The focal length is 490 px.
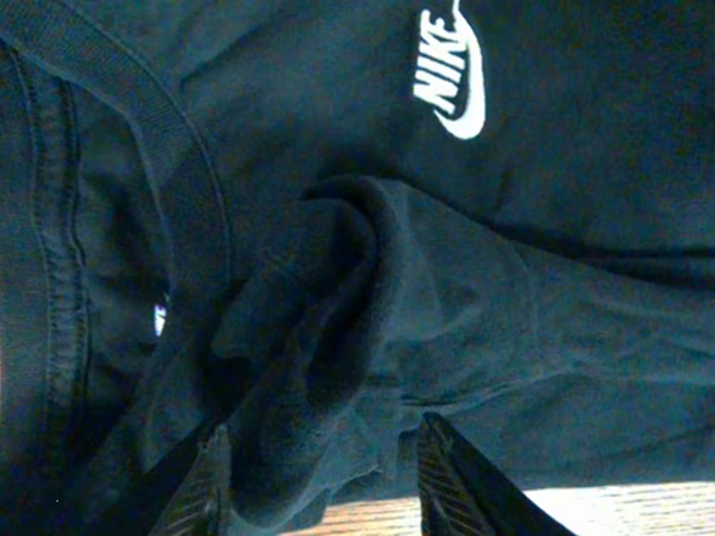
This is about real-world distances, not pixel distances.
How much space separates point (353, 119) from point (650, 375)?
0.442ft

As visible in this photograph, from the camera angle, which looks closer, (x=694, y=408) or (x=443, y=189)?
(x=443, y=189)

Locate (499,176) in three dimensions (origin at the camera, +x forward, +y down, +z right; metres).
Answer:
(0.160, -0.030, 0.046)

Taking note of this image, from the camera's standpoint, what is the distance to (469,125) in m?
0.15

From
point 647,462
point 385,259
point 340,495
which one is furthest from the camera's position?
point 647,462

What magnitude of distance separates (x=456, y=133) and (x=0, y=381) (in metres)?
0.16

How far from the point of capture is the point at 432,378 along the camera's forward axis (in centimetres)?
15.5

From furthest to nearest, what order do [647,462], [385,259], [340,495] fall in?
[647,462] > [340,495] > [385,259]

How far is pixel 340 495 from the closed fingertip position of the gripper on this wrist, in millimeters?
71

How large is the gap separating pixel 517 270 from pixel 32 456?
0.514 ft

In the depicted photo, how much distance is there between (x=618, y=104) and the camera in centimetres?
16.7

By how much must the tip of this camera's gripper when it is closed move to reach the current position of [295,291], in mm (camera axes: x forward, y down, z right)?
(45, -27, -11)

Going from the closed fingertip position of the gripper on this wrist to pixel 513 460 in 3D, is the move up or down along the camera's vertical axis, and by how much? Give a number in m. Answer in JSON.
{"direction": "down", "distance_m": 0.032}

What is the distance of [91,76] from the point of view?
0.13 meters

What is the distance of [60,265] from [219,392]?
58 millimetres

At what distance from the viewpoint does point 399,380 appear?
15.3 cm

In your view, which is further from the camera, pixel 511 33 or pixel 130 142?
pixel 511 33

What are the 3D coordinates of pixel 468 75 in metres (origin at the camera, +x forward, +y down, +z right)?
(0.151, -0.060, 0.034)

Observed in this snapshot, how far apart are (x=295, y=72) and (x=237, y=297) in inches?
2.70

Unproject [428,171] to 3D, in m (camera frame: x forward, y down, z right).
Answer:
(0.154, -0.030, 0.022)

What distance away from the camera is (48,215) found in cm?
12.9

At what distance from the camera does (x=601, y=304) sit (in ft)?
0.55

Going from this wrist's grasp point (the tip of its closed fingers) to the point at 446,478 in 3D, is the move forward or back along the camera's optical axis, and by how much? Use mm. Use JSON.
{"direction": "back", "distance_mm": 20}

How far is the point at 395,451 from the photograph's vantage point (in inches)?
6.08

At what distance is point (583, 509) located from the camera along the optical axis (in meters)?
0.17

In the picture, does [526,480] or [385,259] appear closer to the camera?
[385,259]

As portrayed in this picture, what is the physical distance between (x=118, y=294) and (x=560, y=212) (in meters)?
0.14
